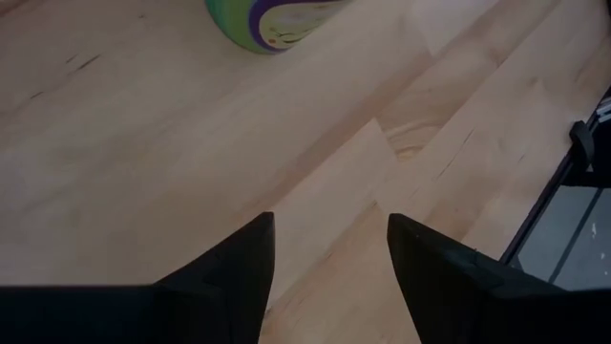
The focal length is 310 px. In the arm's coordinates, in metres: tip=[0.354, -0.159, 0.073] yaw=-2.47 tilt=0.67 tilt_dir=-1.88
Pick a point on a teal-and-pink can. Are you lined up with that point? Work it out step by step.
Teal-and-pink can: at (265, 25)
Spot straight below the gripper: (252, 210)
Gap right in the picture: about -0.007 m (as if seen from straight overhead; perspective puts the point's pixel right of the landing spot)
Gap up in the picture: about 0.089 m
Picture right, in the arm's axes = (cos(yaw), sin(yaw)) = (cos(-2.47), sin(-2.47)) = (-0.783, -0.622)
Picture up, in the arm's axes = (-sin(yaw), cos(yaw)) = (0.622, -0.783)
Move = gap right * picture right + gap up * picture up = -0.007 * (-0.783, -0.622) + 0.089 * (0.622, -0.783) = (0.061, -0.065) m
Goal = tip + move = (0.354, -0.159) + (0.061, -0.065) = (0.415, -0.224) m
Distance to move = sqrt(0.061^2 + (-0.065)^2) = 0.089 m
Lined up (within 0.02 m)? 0.089 >= 0.02, so no
